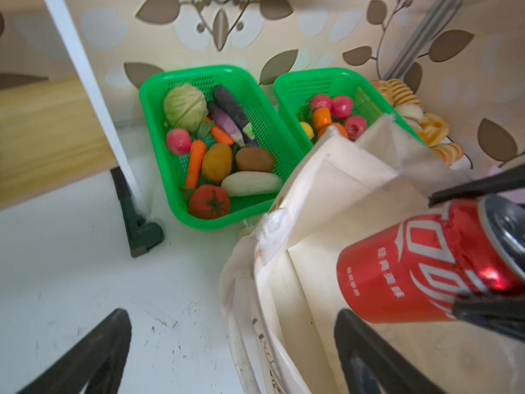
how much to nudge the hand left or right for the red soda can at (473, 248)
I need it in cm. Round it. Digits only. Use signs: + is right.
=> 13
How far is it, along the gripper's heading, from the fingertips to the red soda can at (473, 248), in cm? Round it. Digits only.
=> 3
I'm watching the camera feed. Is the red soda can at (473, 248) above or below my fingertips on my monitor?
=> above
